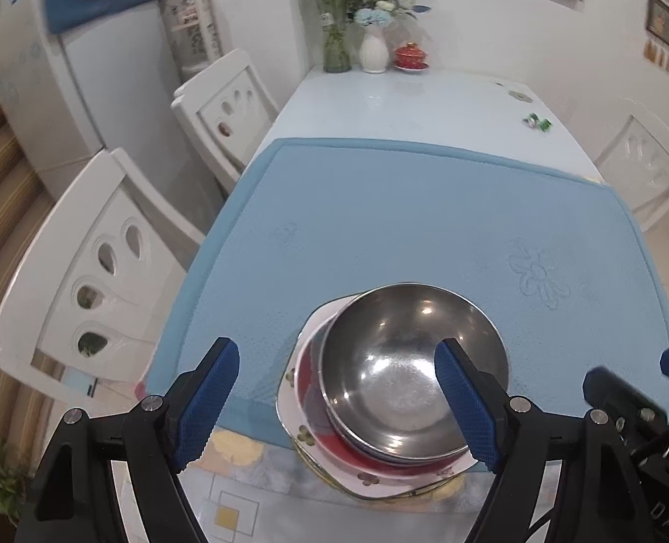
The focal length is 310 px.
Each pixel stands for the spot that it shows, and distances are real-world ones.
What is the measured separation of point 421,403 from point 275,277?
23.6cm

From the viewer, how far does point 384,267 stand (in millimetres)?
357

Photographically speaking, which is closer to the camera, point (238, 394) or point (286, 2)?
point (238, 394)

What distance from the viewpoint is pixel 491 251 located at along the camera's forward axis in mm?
358

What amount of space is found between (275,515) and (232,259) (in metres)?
0.308

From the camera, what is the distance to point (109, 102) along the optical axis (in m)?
0.634

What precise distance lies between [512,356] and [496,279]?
0.101m

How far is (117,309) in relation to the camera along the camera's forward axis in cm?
34.3

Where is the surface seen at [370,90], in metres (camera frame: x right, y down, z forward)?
(0.096, -0.484, 0.703)

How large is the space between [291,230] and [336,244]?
0.220 ft

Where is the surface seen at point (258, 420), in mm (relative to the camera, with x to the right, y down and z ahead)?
(-73, 145, 262)

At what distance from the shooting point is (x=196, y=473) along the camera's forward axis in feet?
0.773

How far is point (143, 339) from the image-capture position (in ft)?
1.229

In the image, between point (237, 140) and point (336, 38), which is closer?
point (237, 140)

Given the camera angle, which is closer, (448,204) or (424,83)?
(448,204)

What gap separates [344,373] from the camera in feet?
0.589

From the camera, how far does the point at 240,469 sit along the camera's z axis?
0.778 ft

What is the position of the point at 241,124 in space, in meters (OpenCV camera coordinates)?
(-0.223, -0.348, 0.632)

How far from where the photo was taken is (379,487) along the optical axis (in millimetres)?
184

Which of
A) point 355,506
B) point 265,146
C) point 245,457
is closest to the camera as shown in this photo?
point 355,506

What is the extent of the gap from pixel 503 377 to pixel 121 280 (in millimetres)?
461

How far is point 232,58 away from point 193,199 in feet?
2.587

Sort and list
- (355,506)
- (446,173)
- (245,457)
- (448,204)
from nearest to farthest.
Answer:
(355,506), (245,457), (448,204), (446,173)
